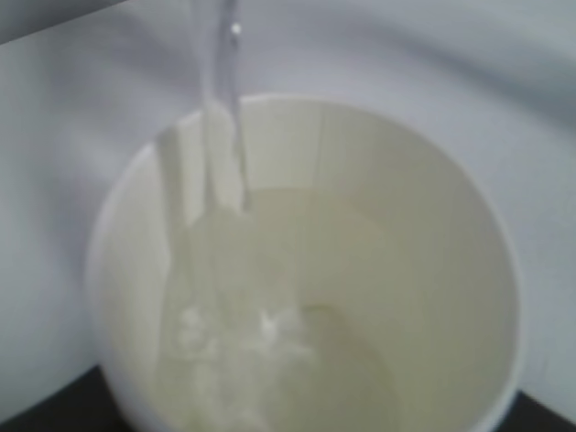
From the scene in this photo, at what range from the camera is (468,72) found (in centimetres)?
35.5

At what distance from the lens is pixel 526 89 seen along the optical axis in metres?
0.349

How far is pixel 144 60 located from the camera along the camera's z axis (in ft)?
1.046

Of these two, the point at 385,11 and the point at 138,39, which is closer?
the point at 138,39

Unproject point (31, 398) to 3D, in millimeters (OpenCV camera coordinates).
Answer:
(-95, 68, 170)

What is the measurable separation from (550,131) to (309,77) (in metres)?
0.173

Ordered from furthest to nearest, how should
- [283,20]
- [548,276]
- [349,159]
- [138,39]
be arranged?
[283,20]
[138,39]
[548,276]
[349,159]

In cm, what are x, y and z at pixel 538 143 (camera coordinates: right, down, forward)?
(17.0, -4.9, 30.7)

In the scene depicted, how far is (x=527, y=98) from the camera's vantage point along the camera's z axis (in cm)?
34.1

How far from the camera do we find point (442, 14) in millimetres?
418

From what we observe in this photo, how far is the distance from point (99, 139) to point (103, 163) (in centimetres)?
2.0

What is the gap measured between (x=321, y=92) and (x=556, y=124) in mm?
169

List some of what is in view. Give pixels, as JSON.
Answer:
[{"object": "cup", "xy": [452, 273]}, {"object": "stream", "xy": [224, 117]}]

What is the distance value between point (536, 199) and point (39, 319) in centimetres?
26.9

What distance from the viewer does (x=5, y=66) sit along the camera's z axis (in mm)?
296

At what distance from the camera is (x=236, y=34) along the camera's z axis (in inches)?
13.89

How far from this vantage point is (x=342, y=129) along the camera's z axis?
0.365 feet

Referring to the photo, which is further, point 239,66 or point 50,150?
point 239,66
